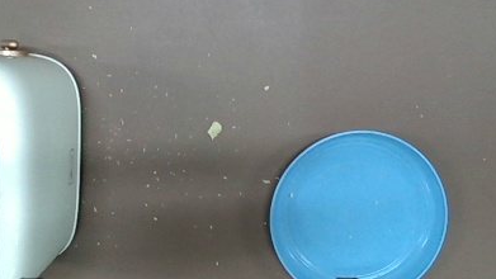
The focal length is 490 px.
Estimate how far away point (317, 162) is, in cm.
55.2
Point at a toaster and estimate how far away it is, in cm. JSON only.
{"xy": [10, 98], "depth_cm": 39.7}
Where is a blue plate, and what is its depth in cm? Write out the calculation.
Position in the image: (360, 199)
Edge pixels: (270, 215), (447, 215)
Size in pixels = 447 - 270 = 177 px
Real size ≈ 19.8 cm
Distance = focal length * real size / size in pixels = 490 * 19.8 / 177 = 54.8 cm
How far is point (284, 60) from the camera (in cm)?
55.0
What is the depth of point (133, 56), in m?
0.549
